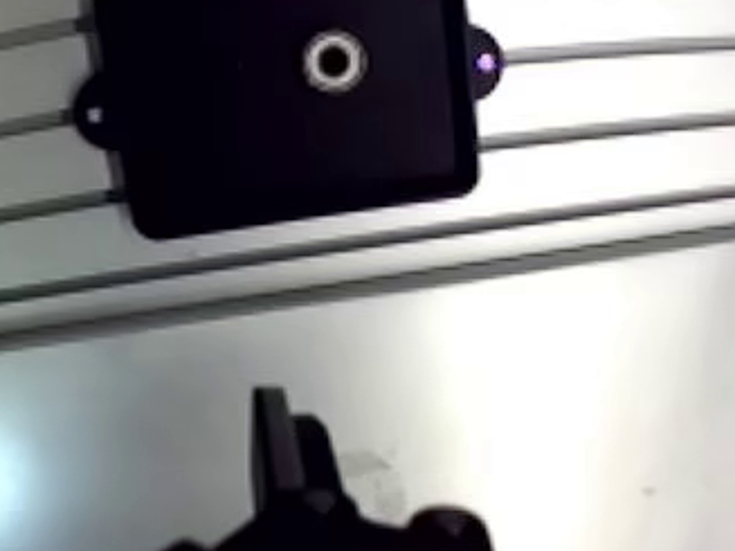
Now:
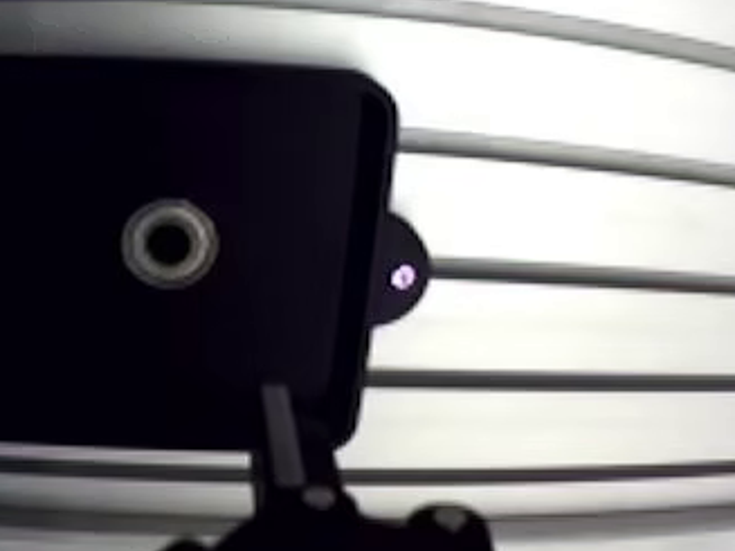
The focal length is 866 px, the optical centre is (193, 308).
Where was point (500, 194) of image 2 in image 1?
[537, 1]
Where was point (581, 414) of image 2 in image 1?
[633, 155]
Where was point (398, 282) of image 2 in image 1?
[483, 66]
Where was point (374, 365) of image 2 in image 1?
[482, 133]
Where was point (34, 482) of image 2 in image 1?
[258, 271]
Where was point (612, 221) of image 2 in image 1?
[617, 9]
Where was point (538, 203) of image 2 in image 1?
[564, 4]
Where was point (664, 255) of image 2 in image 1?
[659, 27]
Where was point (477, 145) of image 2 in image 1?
out of view
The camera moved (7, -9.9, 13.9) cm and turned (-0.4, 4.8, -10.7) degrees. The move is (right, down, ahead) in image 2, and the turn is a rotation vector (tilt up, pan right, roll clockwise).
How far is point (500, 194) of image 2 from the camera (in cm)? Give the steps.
In image 1: (537, 1)
Lens distortion: too large to triangulate
Depth ~ 31.9 cm
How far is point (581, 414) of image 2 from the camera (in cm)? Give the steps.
In image 1: (633, 155)
Lens distortion: too large to triangulate
Depth ~ 36.1 cm
